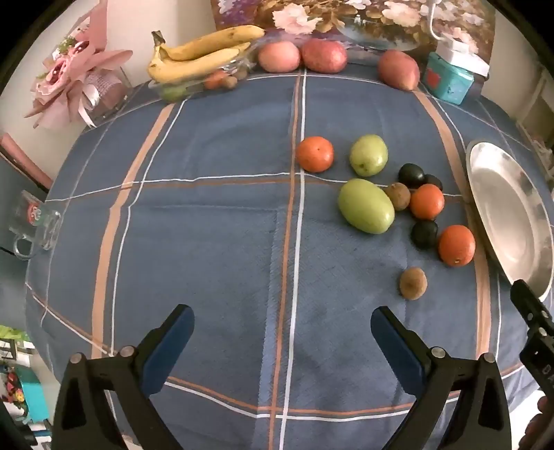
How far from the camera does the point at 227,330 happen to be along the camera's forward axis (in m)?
0.161

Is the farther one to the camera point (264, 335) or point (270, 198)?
point (270, 198)

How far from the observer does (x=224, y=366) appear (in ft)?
0.495

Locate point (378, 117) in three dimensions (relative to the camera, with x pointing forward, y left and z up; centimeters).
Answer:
(22.2, -12.9, 16.4)

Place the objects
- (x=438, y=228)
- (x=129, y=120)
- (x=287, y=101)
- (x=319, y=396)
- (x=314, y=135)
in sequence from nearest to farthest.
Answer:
(x=319, y=396)
(x=438, y=228)
(x=314, y=135)
(x=287, y=101)
(x=129, y=120)

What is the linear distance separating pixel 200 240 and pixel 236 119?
171 mm

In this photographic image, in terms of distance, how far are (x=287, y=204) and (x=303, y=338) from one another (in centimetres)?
11.7

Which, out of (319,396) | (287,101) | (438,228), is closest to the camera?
(319,396)

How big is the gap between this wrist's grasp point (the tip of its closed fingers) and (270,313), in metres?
0.040

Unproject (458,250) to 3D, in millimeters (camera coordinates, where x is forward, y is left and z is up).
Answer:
(136, -154, -7)

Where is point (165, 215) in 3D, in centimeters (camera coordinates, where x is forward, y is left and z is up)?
(20.4, 12.3, 3.0)

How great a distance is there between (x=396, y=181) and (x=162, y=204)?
25.4 centimetres

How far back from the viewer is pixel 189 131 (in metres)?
0.248

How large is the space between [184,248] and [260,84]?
0.901 ft

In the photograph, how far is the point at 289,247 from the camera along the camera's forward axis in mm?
180

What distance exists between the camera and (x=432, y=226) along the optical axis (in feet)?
0.507

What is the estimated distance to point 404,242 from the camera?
171mm

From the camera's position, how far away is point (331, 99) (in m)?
0.239

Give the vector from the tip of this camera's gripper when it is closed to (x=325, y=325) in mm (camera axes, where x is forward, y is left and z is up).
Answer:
(26, -36, -30)

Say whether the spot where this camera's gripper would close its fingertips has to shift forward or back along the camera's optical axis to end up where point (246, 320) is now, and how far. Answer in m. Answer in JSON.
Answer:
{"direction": "forward", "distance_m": 0.033}

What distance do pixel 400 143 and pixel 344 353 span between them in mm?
236

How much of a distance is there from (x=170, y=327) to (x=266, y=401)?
0.116 m

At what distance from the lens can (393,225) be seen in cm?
17.7

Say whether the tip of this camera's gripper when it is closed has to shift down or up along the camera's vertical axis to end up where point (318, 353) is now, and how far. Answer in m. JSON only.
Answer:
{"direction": "down", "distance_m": 0.052}

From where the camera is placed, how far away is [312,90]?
251 millimetres

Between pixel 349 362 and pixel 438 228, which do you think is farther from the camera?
pixel 438 228

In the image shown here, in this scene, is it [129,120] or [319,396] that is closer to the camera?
[319,396]
